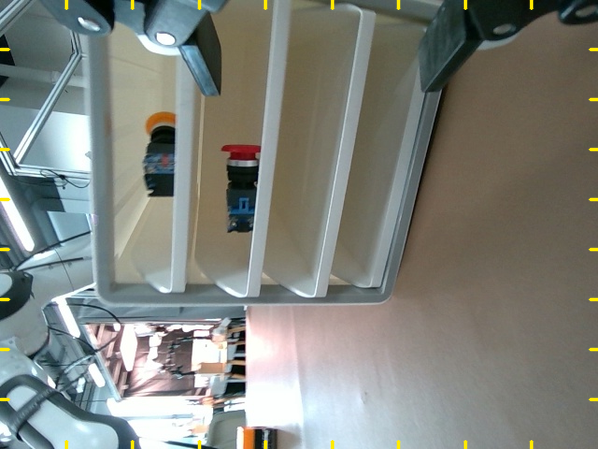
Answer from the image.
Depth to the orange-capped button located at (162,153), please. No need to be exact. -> Maybe 30 centimeters.
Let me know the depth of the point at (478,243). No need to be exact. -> 26 centimeters.
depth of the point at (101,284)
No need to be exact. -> The depth is 32 centimeters.
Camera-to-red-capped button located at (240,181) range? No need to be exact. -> Somewhere near 32 centimeters.
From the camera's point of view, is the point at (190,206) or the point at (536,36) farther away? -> The point at (190,206) is the more distant one.
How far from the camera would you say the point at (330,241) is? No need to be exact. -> Its depth is about 33 centimeters.
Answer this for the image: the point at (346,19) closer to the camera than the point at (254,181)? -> Yes
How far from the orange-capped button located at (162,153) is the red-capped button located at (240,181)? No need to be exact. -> Around 7 centimeters, point to point.
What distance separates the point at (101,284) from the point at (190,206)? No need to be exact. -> ~11 centimeters
